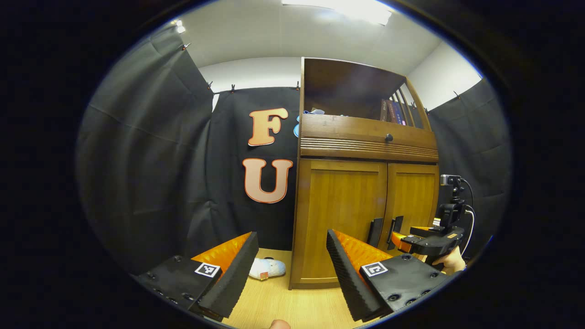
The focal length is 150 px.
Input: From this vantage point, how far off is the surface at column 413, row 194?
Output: Approx. 37.3 centimetres.
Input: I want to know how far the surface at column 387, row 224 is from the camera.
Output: Approx. 36.5 centimetres.
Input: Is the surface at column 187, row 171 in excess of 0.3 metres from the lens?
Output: Yes.
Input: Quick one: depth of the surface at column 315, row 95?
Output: Approx. 85.7 centimetres.
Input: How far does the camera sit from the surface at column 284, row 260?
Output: Approx. 70.3 centimetres.
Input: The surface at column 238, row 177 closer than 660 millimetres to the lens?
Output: No.
